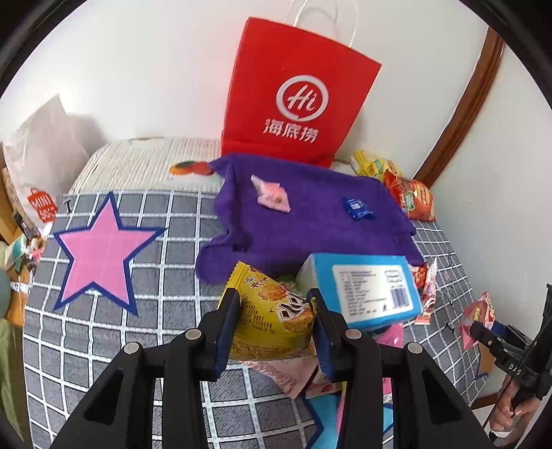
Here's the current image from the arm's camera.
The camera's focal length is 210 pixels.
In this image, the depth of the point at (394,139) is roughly 50cm.
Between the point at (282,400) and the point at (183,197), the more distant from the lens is the point at (183,197).
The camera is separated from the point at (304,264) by 24cm.
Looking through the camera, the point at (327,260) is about 22cm away.
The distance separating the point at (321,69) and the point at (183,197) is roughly 29cm.
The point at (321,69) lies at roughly 24cm from the camera.
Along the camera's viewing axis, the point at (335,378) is 6cm out.
